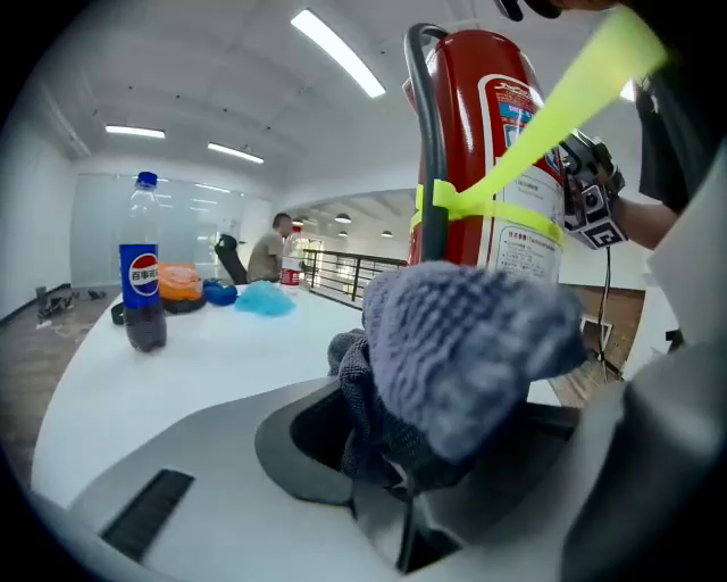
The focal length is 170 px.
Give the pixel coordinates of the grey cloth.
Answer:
[454, 354]

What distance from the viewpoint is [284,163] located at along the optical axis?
402.7cm

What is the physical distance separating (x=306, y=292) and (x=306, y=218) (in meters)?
5.093

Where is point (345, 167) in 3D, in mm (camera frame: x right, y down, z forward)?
(-389, -2585, 3136)

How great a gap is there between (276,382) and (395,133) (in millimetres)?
3742

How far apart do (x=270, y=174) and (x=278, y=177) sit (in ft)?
0.860

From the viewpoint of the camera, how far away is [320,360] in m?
0.222

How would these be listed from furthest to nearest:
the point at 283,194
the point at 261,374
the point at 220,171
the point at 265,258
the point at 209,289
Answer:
the point at 283,194 > the point at 220,171 > the point at 265,258 > the point at 209,289 > the point at 261,374

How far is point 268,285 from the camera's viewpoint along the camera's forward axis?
17.20 inches

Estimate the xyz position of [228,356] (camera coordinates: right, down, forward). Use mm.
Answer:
(-181, 88, 187)

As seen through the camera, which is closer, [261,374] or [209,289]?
[261,374]

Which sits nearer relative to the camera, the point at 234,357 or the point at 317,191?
the point at 234,357

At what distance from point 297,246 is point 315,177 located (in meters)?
4.180

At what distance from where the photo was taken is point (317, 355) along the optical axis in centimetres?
23.6

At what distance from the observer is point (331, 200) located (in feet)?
11.741

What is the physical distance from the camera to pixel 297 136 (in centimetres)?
300.3

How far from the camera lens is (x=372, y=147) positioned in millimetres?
2720

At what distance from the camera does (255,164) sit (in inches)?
144.34
